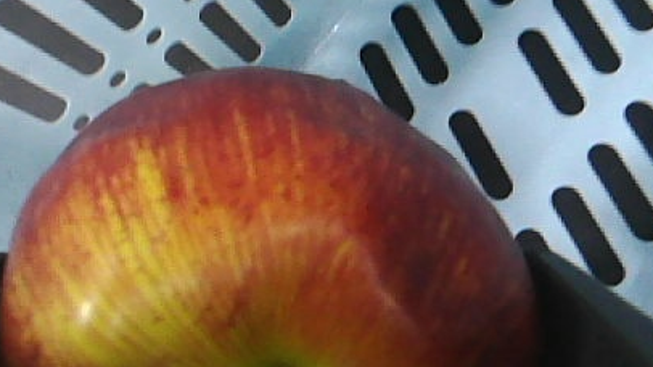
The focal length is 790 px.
what is distance of the apple seen at (266,300) to the camera
8.7cm
